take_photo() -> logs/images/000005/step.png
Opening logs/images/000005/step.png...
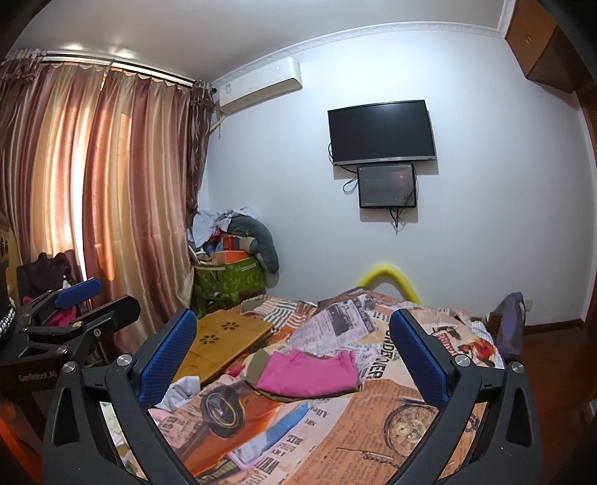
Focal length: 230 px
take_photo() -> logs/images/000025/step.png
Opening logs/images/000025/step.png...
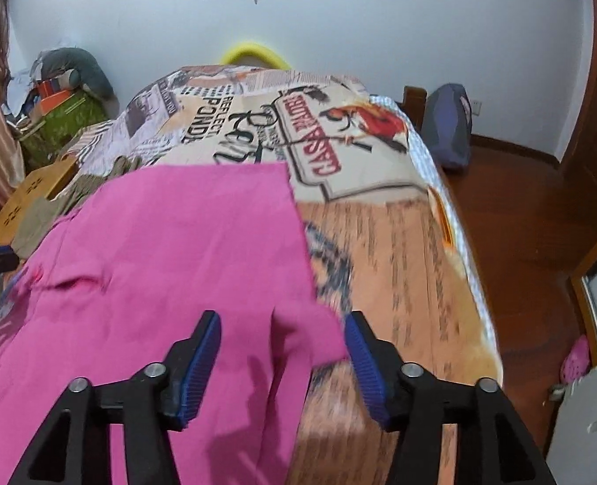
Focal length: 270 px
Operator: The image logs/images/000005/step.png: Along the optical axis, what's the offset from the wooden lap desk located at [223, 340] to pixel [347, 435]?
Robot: About -533 mm.
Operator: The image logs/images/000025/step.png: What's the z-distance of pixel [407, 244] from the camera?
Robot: Somewhere near 242 mm.
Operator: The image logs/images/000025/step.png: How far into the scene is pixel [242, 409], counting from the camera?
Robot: I'd estimate 139 mm.
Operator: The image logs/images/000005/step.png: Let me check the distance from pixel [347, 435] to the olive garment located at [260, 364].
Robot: approx 366 mm
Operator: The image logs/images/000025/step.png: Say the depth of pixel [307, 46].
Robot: 1069 mm or so.
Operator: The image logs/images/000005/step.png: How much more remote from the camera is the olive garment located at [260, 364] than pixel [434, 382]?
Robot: Roughly 545 mm farther from the camera.
